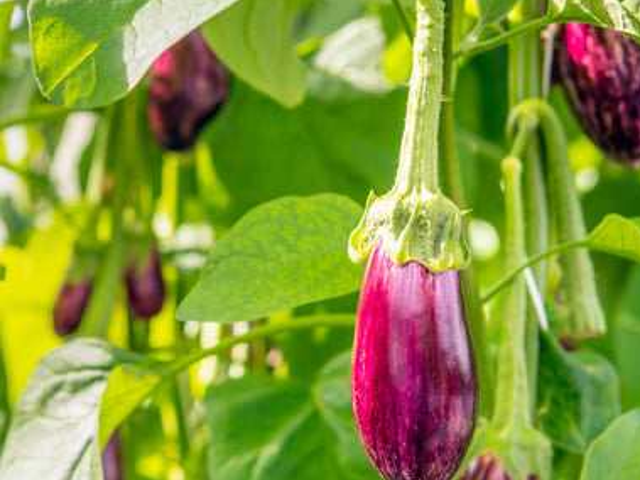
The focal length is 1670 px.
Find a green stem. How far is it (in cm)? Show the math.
Pixel: (512, 311)
Edge pixels: (512, 156), (512, 426)
Apparent span = 426 - 156 = 270 px
Actual span ~ 15.0 cm
Depth = focal length * actual span / apparent span = 1670 * 15.0 / 270 = 92.8 cm
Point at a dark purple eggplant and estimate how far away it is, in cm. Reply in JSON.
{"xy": [412, 372], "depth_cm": 78.1}
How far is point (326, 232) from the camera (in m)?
0.894
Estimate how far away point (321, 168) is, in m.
1.358
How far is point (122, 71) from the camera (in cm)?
77.2
